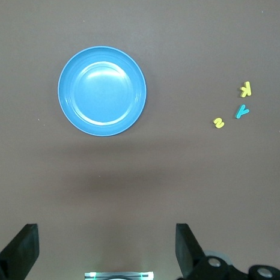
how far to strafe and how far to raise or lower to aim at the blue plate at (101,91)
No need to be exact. left: 2 inches; up: 6 inches
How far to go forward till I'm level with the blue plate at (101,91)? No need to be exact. 15 inches
